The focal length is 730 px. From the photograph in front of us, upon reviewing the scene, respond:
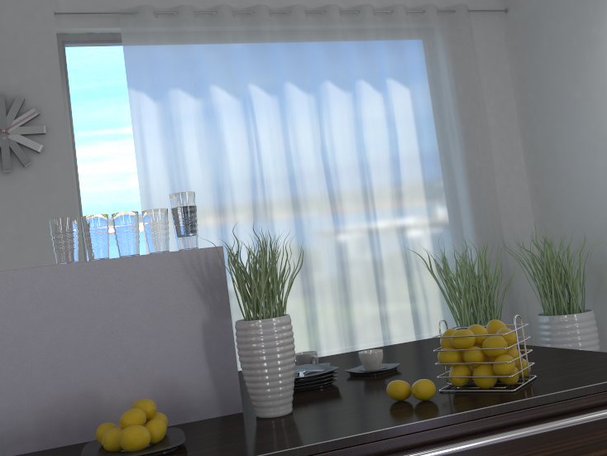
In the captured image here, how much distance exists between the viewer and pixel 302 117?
5.33m

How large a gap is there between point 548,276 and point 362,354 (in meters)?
3.36

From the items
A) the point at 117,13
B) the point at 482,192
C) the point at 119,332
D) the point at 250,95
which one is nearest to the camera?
the point at 119,332

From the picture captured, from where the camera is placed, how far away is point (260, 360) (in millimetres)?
1825

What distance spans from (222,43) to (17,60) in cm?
140

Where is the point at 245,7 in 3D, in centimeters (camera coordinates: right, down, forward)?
(-43, -162, 533)

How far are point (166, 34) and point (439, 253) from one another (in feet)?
8.04

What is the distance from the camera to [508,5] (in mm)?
6053

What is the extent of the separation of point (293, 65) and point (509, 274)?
2342 mm

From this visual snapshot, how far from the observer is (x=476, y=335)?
186 centimetres

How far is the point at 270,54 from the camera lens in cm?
524

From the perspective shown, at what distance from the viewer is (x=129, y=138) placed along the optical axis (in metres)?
5.06

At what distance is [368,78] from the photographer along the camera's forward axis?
5563 millimetres

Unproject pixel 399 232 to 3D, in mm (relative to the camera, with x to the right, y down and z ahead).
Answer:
(711, 35, 5485)

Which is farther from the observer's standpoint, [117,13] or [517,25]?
[517,25]

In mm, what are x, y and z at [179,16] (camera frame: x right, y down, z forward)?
(-869, -1479, 5045)

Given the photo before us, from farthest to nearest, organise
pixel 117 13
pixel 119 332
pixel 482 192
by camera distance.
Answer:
pixel 482 192, pixel 117 13, pixel 119 332

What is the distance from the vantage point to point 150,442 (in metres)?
1.63

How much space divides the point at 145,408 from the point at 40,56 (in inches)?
141

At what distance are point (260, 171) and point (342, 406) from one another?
3426 mm

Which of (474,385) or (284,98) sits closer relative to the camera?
(474,385)

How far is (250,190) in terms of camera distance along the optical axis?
5.09 meters

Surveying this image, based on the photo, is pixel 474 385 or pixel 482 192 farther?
pixel 482 192
